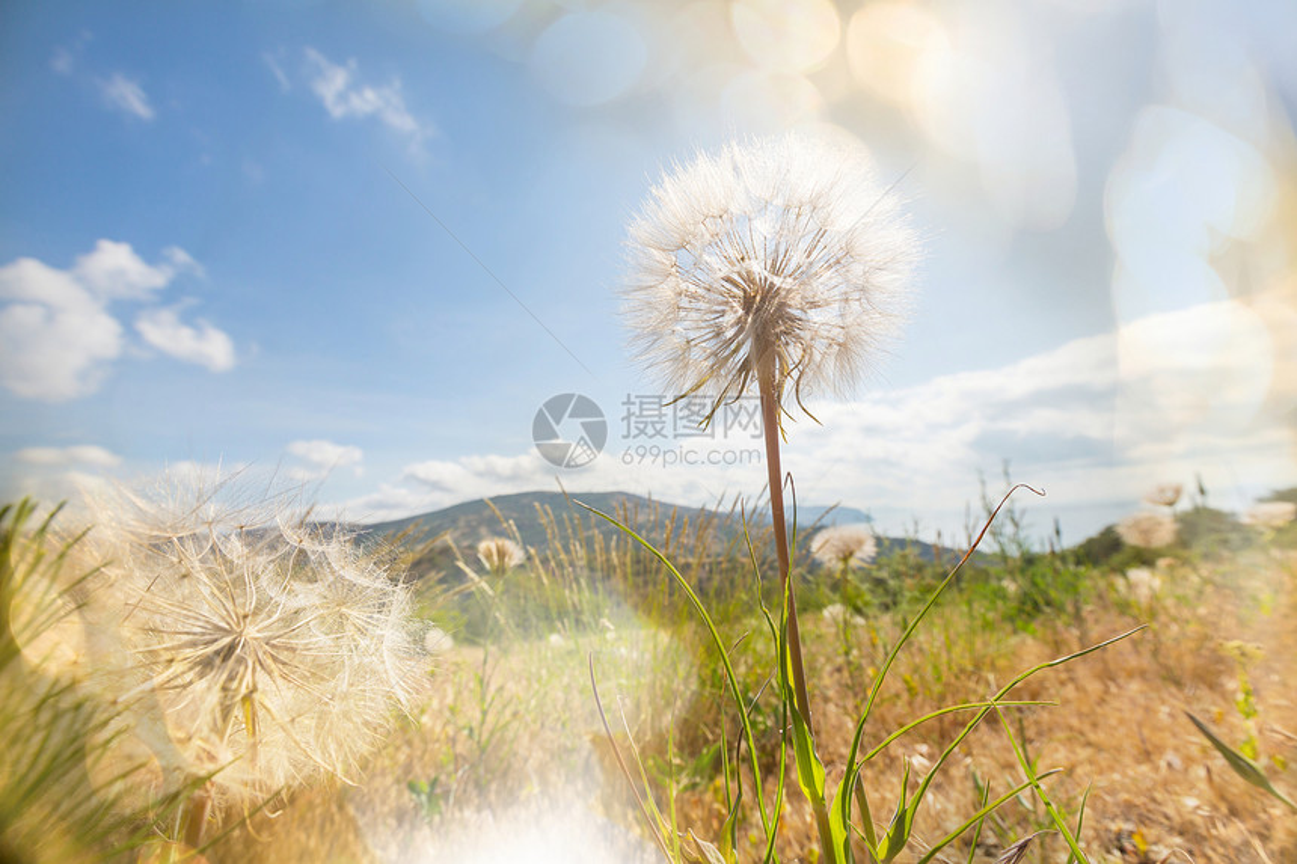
Operator: Find the distance between the dried plant stem at <784, 560> and the camera. (in centimetres) No need to be exact. Write numbers in words.
Robot: Seventeen centimetres.
